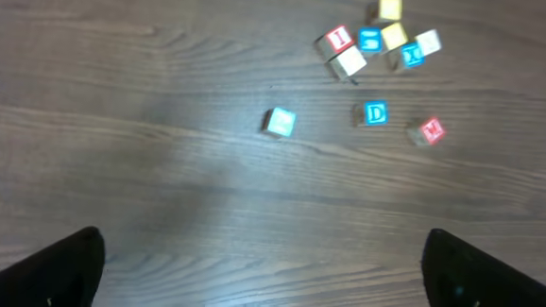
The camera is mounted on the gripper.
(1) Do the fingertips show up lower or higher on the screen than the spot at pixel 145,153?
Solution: In the photo, the fingertips appear lower than the spot at pixel 145,153.
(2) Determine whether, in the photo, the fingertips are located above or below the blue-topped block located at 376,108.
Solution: In the photo, the fingertips are below the blue-topped block located at 376,108.
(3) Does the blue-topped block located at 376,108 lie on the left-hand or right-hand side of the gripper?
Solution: I'd say right.
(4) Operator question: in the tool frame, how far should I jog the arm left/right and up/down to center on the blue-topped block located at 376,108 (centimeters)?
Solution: It's 16 cm right and 7 cm down.
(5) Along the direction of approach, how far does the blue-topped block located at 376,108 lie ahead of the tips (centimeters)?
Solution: Roughly 31 cm ahead of the tips.
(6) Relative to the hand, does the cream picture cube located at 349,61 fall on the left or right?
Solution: Hmm, right.
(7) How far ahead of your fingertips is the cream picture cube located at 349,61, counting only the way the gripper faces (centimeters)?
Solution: 34 cm from the fingertips.
